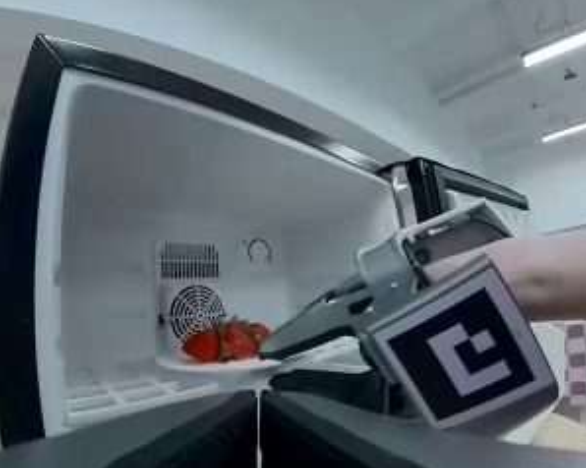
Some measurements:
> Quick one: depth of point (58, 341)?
Estimated at 11.4cm.
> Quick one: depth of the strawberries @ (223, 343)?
Estimated at 26.7cm.
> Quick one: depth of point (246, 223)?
Estimated at 44.7cm.
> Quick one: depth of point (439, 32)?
Estimated at 288.4cm.
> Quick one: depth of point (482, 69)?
Estimated at 345.2cm.
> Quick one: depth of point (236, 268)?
Estimated at 44.0cm.
